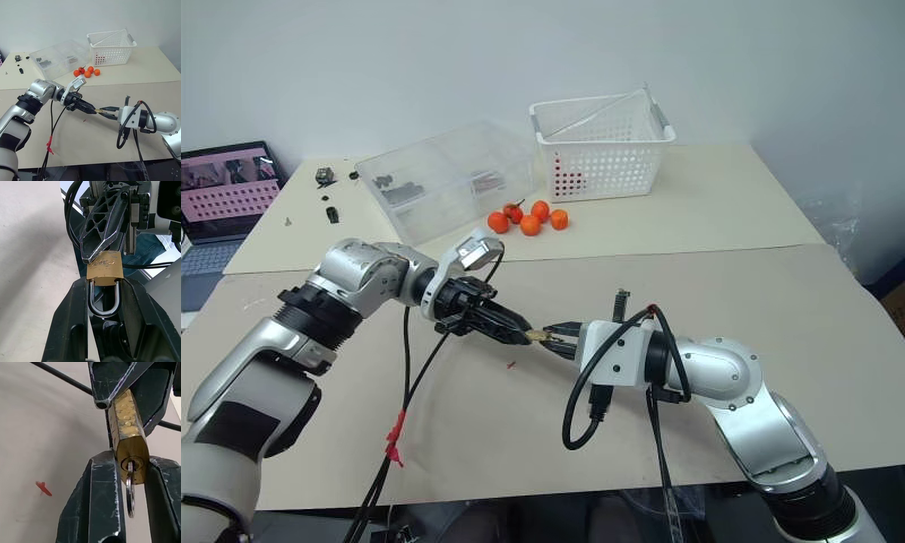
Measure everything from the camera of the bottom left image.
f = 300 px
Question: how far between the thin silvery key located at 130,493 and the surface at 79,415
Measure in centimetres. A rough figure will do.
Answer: 21

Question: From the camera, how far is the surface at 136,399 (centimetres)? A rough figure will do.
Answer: 13

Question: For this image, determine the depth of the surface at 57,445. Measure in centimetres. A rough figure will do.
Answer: 26

